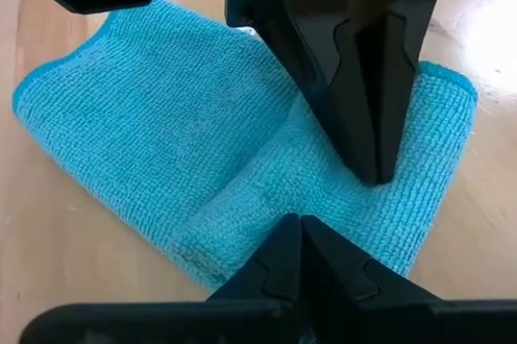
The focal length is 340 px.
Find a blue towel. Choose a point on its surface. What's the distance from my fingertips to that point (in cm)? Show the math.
Where the fingertips would meet: at (308, 230), depth ~ 10.9 cm
Blue towel: at (165, 114), depth ~ 13.7 cm
Forward = object depth - fingertip depth = 13.7 - 10.9 = 2.8 cm
Right of the fingertips ~ -5.5 cm
Down from the fingertips ~ -4.2 cm
Straight-line distance = sqrt(forward**2 + right**2 + down**2) = sqrt(2.8**2 + (-5.5)**2 + (-4.2)**2) = 7.5 cm
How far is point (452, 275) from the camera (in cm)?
9.9
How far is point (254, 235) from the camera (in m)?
0.103
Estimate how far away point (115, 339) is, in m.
0.034
